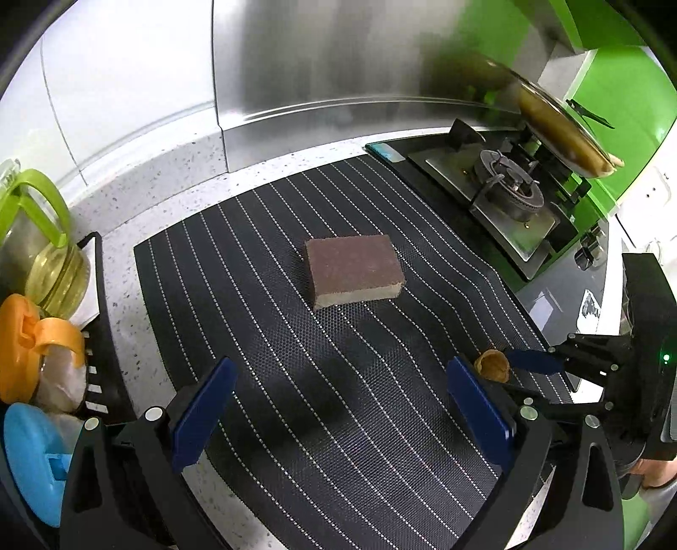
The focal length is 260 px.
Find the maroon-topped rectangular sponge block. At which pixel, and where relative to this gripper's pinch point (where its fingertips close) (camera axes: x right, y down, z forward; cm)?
[353, 270], offset (1.0, -4.6, 6.1)

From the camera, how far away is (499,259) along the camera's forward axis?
0.841 ft

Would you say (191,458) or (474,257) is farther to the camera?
(474,257)

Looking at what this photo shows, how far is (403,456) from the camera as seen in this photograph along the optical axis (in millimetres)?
155

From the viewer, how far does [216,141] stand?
0.710ft

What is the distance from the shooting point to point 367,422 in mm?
164

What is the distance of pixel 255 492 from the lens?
12.7 cm

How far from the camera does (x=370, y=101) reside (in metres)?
0.286

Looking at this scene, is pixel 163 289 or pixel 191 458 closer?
pixel 191 458

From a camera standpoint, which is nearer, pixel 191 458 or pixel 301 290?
pixel 191 458

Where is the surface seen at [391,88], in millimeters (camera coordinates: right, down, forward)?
(72, -284, 288)

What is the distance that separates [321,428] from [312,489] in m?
0.046

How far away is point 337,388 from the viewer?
173 millimetres

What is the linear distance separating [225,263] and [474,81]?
55.3 centimetres

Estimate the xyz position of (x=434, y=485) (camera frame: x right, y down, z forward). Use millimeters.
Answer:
(70, 150, 145)

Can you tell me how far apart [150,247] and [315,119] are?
0.234m

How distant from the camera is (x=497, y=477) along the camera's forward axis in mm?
149

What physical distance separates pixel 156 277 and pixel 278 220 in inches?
4.95
